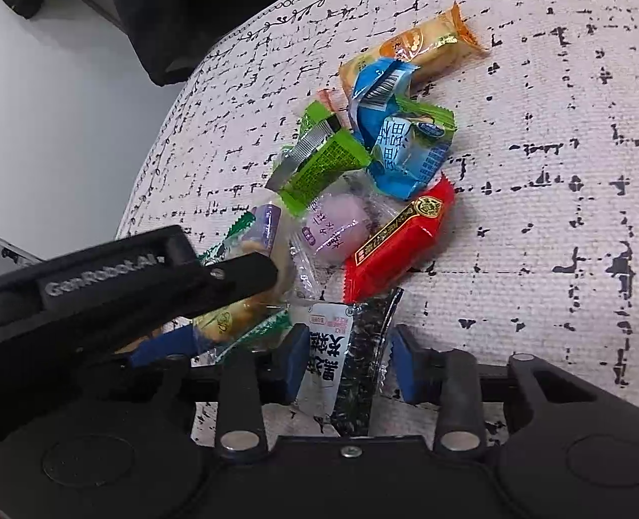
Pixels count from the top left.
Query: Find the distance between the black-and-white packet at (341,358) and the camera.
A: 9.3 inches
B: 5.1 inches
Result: B
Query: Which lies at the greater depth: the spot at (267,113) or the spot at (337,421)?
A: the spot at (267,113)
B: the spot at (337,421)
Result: A
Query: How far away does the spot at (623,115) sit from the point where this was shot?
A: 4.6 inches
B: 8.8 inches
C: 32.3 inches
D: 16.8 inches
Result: A
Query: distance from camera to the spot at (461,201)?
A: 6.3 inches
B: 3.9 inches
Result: A
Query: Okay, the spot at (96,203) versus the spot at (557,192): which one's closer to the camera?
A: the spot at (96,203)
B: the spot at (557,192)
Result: B
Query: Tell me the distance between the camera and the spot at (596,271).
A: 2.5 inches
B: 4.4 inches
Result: B
